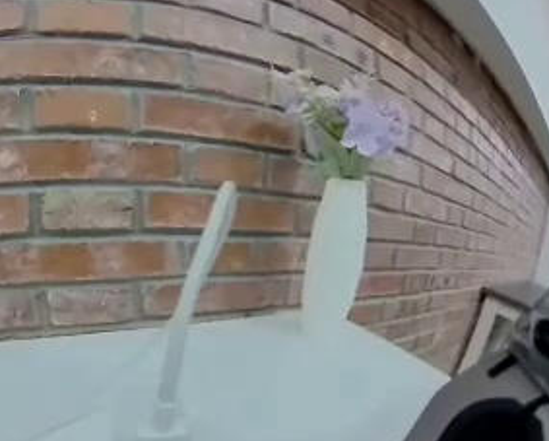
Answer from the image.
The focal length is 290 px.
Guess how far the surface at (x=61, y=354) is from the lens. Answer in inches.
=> It's roughly 9.4 inches from the lens.
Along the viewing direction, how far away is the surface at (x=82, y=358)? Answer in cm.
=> 24.4 centimetres, roughly.
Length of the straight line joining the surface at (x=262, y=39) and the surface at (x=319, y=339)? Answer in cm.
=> Somewhere around 43.0 centimetres.
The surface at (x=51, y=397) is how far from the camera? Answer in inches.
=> That's 6.7 inches.
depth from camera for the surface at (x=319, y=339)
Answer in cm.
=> The depth is 41.4 centimetres.
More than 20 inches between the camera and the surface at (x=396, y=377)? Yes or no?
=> no
